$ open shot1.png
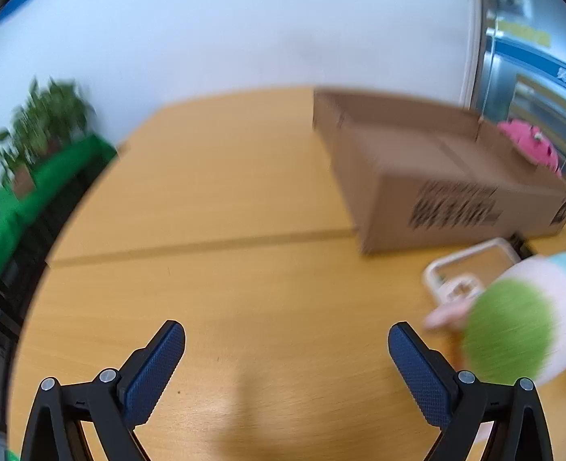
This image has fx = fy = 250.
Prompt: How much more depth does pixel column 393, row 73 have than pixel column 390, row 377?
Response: 26.0in.

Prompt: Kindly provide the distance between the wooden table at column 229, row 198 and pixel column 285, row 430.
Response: 9.9in.

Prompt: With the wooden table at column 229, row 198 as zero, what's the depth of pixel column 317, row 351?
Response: -5.5in.

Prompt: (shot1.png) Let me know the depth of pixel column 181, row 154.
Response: 16.3in.

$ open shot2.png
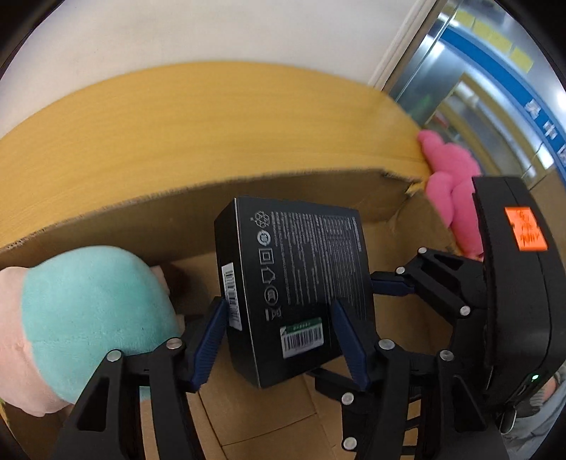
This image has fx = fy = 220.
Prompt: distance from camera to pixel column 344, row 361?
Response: 6.6in.

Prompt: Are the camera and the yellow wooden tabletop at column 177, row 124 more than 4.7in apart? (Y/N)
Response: Y.

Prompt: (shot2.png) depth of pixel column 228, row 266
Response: 4.2in.

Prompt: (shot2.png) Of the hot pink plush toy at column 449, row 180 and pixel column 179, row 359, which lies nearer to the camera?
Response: Pixel column 179, row 359.

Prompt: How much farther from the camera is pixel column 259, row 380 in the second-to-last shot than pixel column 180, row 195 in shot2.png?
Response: 1.1in.

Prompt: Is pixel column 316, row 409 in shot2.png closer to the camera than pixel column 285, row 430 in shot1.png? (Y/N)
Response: N.

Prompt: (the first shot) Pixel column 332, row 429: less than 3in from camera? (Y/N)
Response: N.

